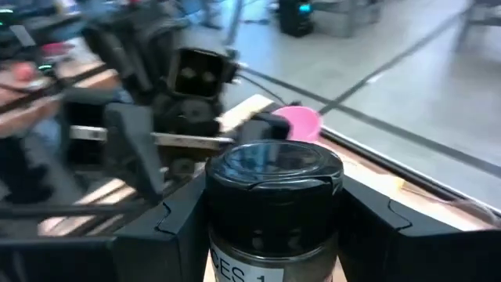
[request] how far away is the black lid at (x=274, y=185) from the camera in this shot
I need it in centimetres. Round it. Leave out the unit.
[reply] 7
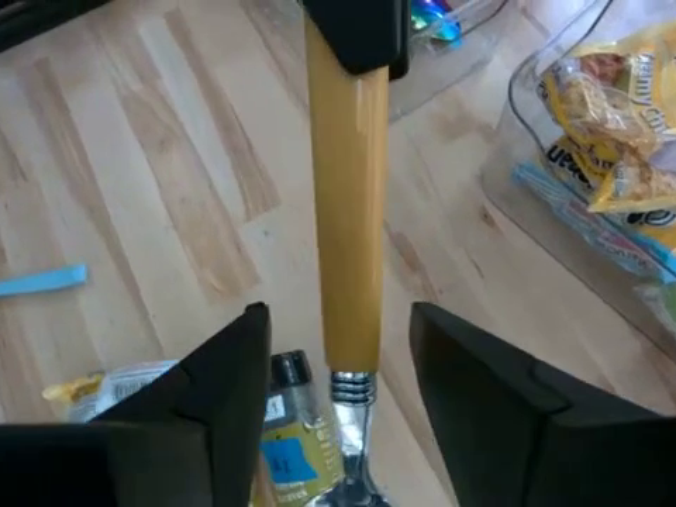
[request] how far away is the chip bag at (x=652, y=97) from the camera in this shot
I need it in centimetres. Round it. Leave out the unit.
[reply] 26
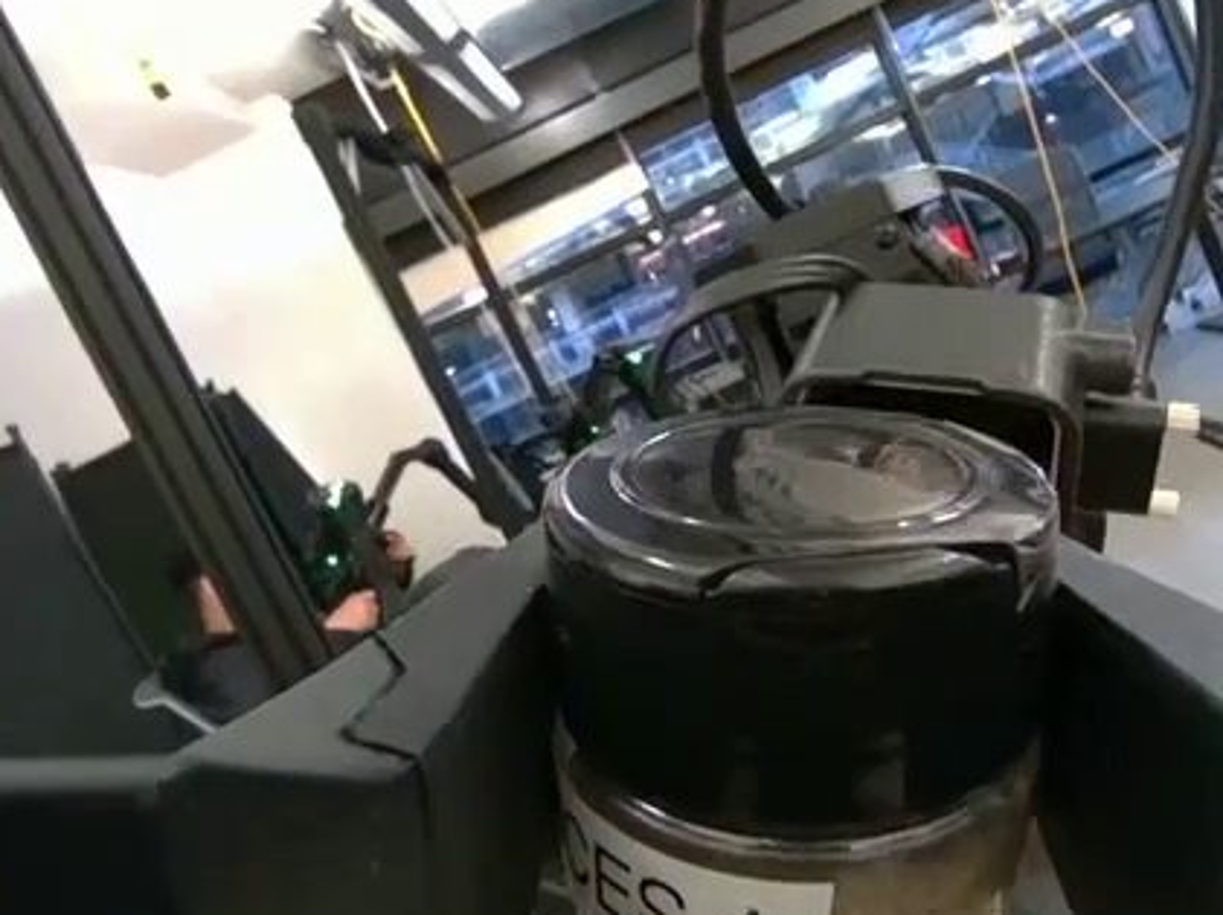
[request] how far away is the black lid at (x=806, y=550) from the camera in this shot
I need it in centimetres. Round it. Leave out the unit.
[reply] 8
